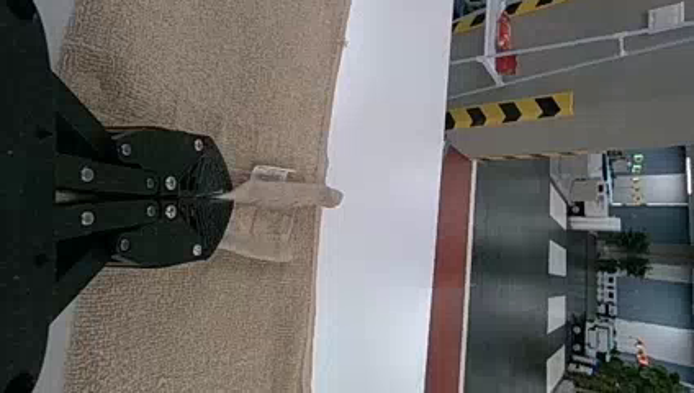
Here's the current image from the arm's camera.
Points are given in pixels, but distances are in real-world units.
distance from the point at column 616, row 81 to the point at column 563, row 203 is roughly 20.2 ft
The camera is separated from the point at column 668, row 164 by 35.8 ft.
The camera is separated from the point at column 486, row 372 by 10.7 ft.
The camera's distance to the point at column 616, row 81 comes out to 5.5 ft.
